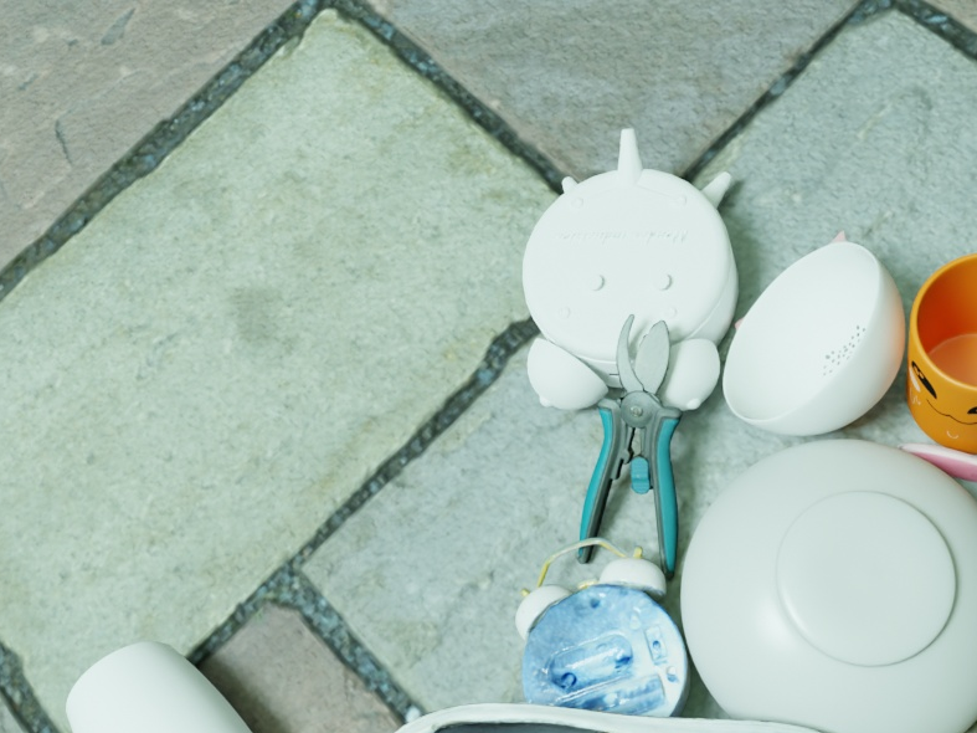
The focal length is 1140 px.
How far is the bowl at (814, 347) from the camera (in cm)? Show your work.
Endpoints: (837, 234), (837, 430)
Physical size: about 10.9 cm
Apparent size = 430 - 234 = 196 px
Distance = focal length * physical size / apparent size = 1140 * 10.9 / 196 = 63.4 cm
